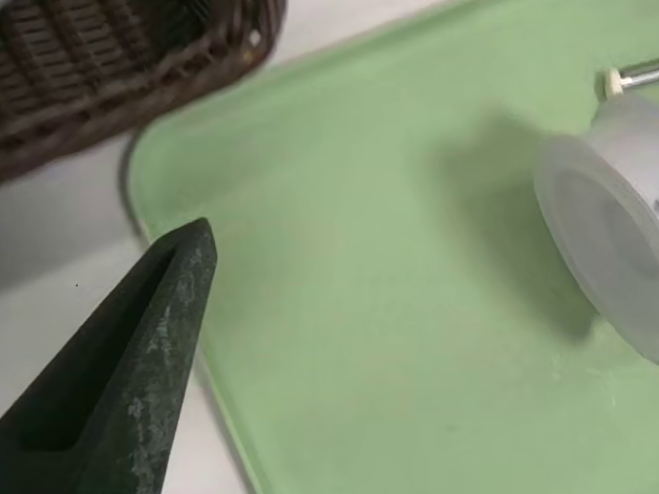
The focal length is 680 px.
Where along the depth axis is point (437, 490), counting from the camera? about 30.0 centimeters
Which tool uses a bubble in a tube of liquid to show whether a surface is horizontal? A spirit level
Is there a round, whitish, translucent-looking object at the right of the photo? Yes
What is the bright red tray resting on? The tray is green, not red; it rests on a whitish surface.
Which is closer to the camera if you compare point (36, 479) and point (66, 285)? point (36, 479)
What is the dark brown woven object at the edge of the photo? A wicker-style basket
I want to know how far the spot at (618, 239) is from the camera. about 25.7 centimeters
What distance is point (481, 167) from the camera at? about 31.8 centimeters
